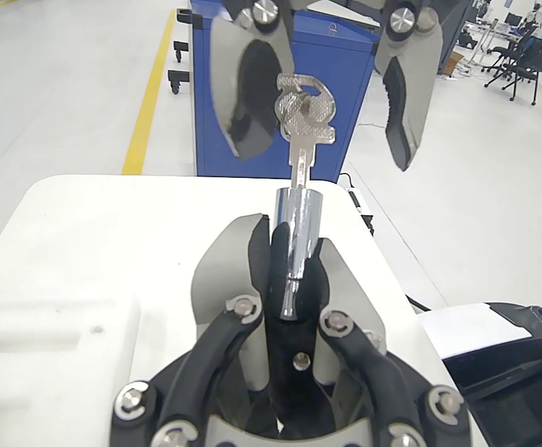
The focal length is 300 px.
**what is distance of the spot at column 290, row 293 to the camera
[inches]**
Looks like 4.1 in.

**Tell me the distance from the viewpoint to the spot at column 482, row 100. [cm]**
It's roughly 405.0 cm from the lens.

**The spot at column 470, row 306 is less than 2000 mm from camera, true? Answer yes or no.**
Yes

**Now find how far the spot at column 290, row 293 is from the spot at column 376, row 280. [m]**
About 0.408 m apart.

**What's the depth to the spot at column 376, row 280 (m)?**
Roughly 0.474 m.

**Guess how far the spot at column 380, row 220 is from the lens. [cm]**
Close to 174.1 cm.

